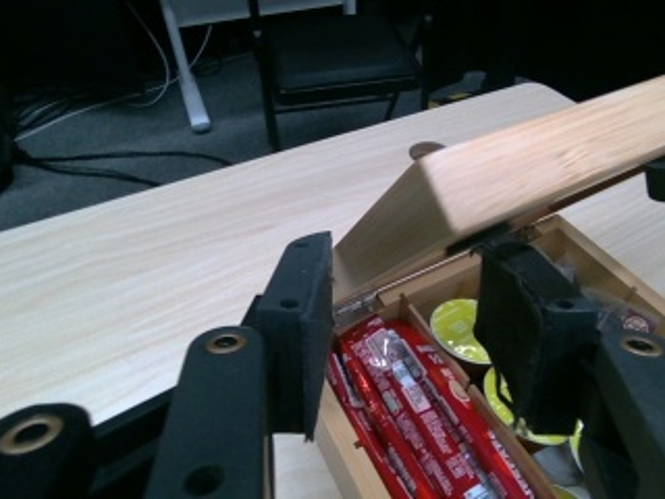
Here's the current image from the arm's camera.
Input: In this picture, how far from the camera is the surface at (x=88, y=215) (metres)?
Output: The camera is 0.470m from the surface at (x=88, y=215).
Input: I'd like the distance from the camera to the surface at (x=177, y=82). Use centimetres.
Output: Roughly 205.7cm.
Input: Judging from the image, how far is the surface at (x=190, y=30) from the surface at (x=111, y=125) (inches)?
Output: Approximately 22.2in.
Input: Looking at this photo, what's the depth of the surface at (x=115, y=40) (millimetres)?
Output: Looks like 1547mm.
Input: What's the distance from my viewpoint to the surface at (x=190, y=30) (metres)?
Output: About 2.001m from the camera.
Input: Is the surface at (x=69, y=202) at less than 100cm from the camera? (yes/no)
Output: No.
